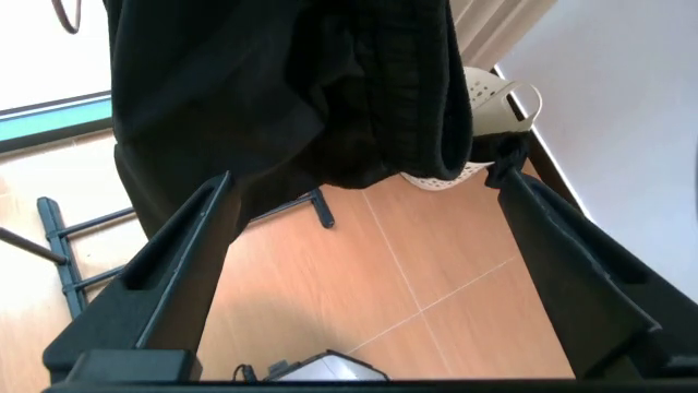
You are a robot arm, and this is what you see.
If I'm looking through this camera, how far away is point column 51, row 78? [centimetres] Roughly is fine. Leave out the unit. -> 107
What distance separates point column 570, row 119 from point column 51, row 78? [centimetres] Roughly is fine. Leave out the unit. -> 186
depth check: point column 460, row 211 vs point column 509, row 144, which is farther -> point column 460, row 211
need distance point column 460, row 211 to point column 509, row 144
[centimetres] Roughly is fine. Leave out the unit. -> 34
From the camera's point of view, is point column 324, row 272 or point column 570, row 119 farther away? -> point column 570, row 119
